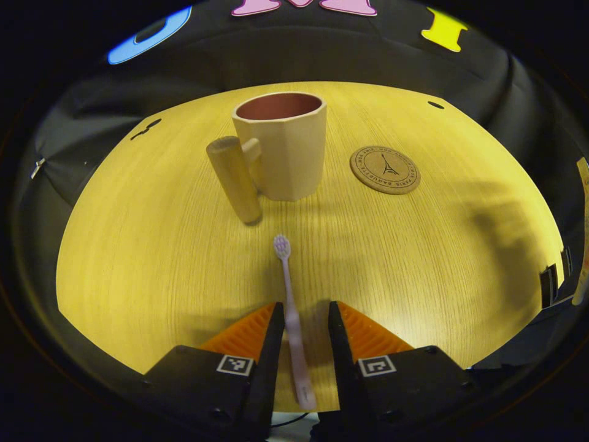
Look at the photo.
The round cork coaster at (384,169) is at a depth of 8.5 in.
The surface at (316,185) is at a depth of 7.9 in.
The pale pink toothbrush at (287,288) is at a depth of 6.1 in.
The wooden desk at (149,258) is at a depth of 7.1 in.
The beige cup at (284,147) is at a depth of 5.6 in.
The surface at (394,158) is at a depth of 9.0 in.
